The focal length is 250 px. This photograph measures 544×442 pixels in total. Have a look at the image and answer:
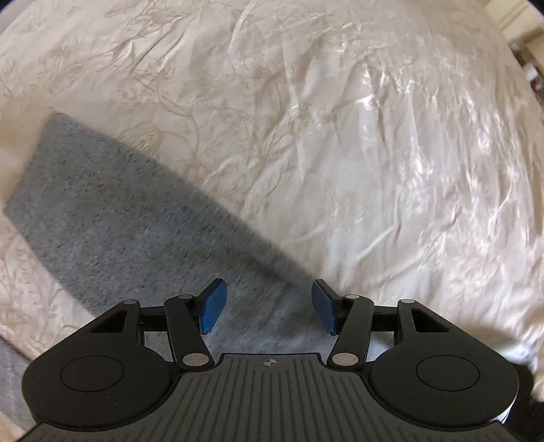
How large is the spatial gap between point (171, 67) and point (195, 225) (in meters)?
0.191

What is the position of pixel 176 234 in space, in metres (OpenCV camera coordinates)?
(-0.080, 0.002, 0.205)

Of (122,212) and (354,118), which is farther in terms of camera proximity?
(354,118)

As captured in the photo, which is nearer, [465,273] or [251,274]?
[251,274]

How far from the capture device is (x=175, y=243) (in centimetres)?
20.3

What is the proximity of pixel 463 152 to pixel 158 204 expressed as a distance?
0.420 metres

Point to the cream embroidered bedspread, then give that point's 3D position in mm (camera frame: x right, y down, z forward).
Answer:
(357, 153), at (94, -84, 252)

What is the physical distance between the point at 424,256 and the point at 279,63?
28.3 cm

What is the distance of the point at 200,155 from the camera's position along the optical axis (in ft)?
0.729

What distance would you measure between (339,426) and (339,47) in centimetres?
39.2

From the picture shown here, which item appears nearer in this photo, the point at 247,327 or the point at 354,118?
the point at 247,327

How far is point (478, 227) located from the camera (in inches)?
10.93

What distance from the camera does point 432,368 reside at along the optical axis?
0.051 metres

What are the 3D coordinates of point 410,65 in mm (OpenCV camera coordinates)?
(231, -274, 303)

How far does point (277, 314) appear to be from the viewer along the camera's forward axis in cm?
20.5

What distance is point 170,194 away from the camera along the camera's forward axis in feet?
0.689

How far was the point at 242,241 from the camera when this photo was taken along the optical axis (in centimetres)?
21.4

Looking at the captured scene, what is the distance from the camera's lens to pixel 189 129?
22.4 centimetres
